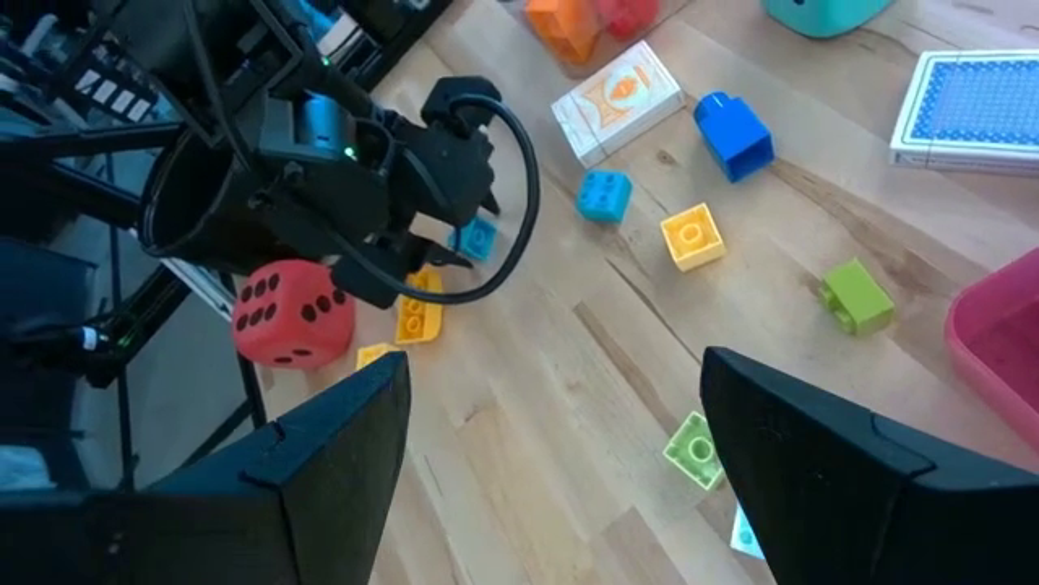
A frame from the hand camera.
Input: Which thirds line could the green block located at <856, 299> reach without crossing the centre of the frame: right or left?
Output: right
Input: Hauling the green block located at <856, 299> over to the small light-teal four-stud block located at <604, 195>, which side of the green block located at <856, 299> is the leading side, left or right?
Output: left
